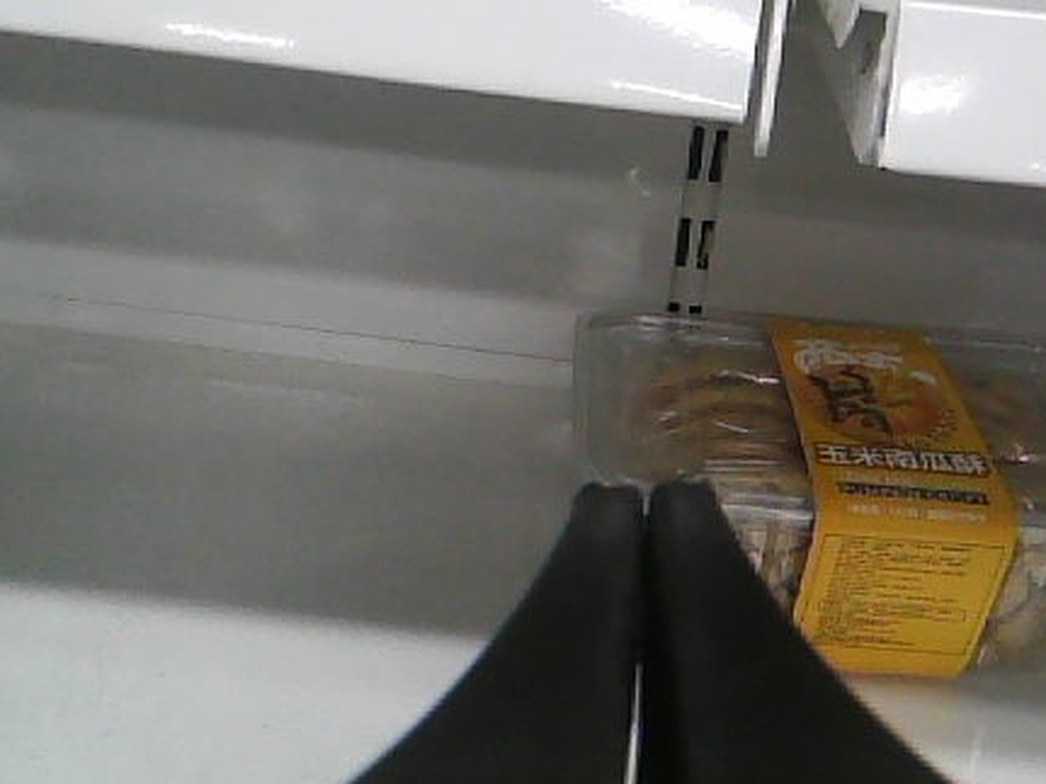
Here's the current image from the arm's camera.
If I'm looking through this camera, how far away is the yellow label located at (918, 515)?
I'd say 42.4 cm.
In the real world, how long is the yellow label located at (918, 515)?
15.2 cm or so.
